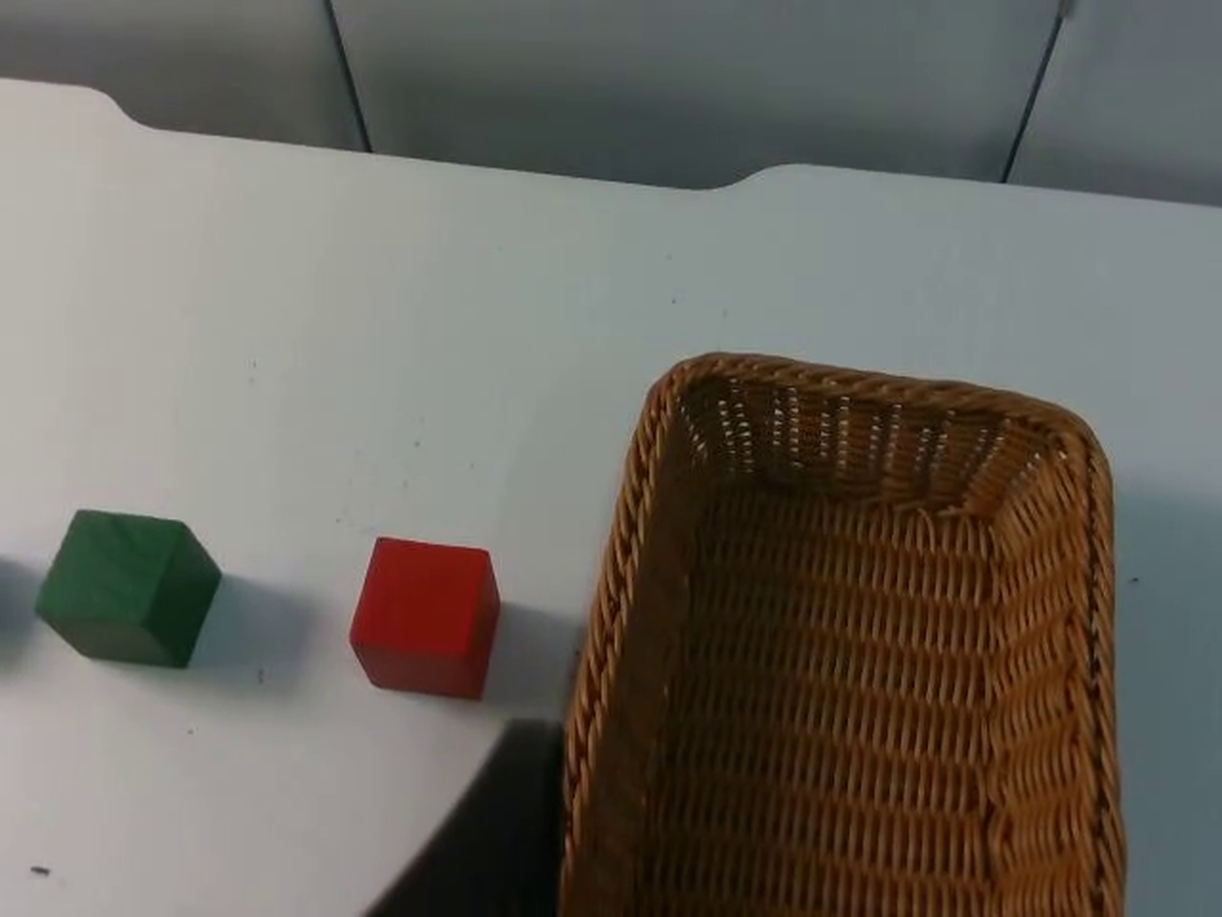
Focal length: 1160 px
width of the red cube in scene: 6.2 centimetres.
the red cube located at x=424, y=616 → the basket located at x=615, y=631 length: 8.1 centimetres.
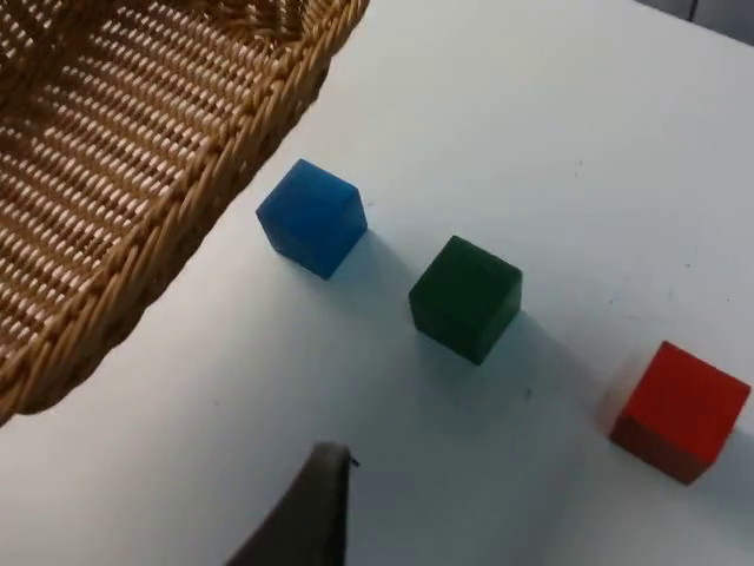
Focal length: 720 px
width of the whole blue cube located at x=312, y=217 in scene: 6.5 centimetres.
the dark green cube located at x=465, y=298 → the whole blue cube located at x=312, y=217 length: 11.0 centimetres.
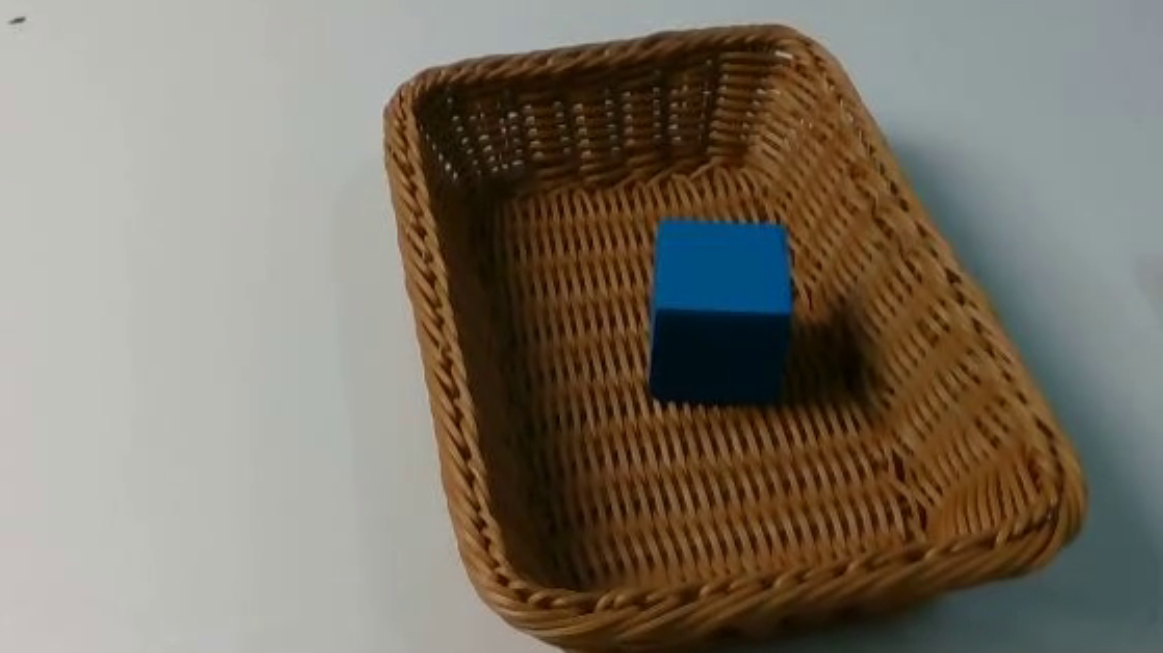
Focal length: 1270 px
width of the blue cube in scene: 5.0 centimetres.
